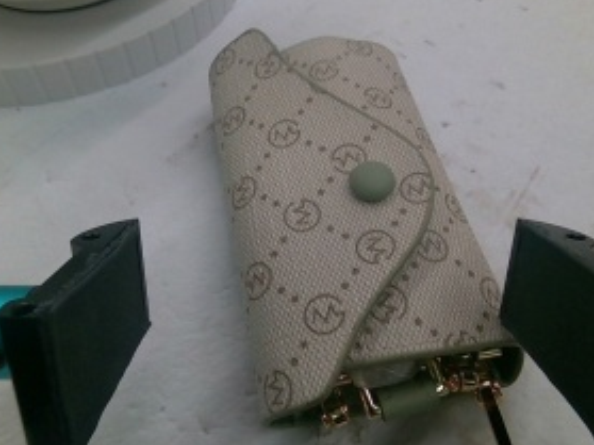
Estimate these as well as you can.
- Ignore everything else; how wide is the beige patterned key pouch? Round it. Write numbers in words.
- two inches
